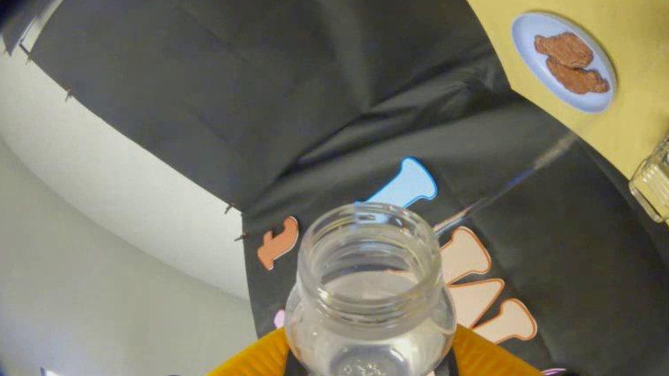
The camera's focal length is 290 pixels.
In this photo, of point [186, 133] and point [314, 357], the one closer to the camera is point [314, 357].
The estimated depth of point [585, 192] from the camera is 467 mm.
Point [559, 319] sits 392 mm from the camera.
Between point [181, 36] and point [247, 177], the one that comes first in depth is point [181, 36].
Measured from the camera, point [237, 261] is 1749 mm away.
